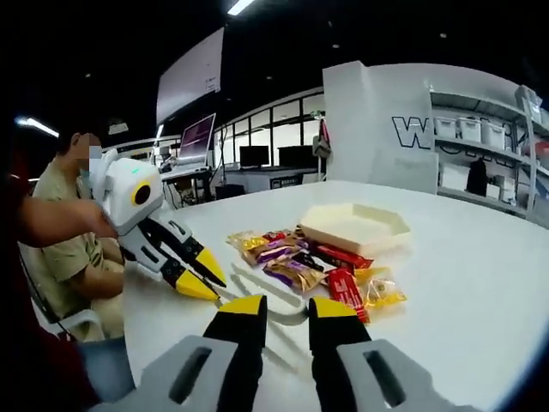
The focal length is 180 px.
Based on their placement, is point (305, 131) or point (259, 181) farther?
point (305, 131)

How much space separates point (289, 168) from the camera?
8.592ft

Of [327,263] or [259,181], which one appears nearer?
[327,263]

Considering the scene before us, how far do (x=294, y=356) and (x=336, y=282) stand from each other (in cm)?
9.4

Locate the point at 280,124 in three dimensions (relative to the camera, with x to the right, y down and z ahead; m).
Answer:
(-0.110, -2.216, 4.016)

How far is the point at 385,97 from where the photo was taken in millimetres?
1936

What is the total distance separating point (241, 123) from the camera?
489.8cm

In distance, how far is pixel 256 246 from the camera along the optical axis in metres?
0.273

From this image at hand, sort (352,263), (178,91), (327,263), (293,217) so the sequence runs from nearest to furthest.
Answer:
1. (352,263)
2. (327,263)
3. (293,217)
4. (178,91)

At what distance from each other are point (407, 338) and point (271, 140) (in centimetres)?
463.4

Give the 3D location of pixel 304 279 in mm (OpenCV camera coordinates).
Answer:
(21, 69, 187)

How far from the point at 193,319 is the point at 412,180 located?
8.857 feet

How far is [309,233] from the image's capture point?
0.297 m

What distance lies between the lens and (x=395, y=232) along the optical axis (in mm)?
306

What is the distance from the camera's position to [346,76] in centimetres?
207.1

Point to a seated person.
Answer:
[73,253]

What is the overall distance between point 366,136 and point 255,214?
2447mm

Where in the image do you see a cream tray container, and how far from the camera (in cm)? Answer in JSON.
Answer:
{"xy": [356, 225], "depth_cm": 36.6}

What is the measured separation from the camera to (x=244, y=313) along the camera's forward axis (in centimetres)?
8.4
